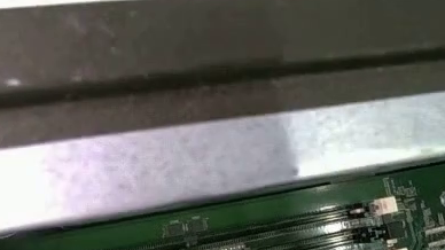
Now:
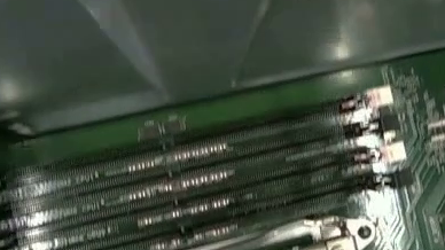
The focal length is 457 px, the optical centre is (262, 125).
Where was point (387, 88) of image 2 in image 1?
[391, 198]
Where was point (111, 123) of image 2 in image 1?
[139, 220]
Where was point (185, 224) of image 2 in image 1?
out of view
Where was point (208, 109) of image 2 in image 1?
[229, 210]
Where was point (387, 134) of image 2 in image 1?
[389, 240]
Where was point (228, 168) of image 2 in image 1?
out of view
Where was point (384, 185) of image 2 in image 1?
out of view
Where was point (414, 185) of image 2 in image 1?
out of view
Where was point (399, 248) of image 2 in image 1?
out of view
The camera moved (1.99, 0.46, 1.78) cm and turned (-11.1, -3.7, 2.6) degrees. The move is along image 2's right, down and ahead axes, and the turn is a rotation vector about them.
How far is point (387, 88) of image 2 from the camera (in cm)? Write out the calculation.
In image 1: (391, 198)
Lens distortion: small
With the camera's turn undone = (391, 198) rotated by (11.1, 3.7, -2.6) degrees = (423, 103)
Shift in x = 423 − 387 = 36 px
Pixels from centre = 423 − 262 = 161 px
Depth = (focal length × move right − pixels from centre × move ahead) / shift = (457 × 1.99 − 161 × 1.78) / 36 = (909.43 − 286.58) / 36 = 622.85 / 36 = 17.3 cm
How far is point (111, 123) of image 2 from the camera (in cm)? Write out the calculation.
In image 1: (139, 220)
Lens distortion: small
With the camera's turn undone = (139, 220) rotated by (11.1, 3.7, -2.6) degrees = (175, 134)
Shift in x = 175 − 111 = 64 px
Pixels from centre = 175 − 262 = -87 px
Depth = (focal length × move right − pixels from centre × move ahead) / shift = (457 × 1.99 − (-87) × 1.78) / 64 = (909.43 − (-154.86)) / 64 = 1064.29 / 64 = 16.6 cm
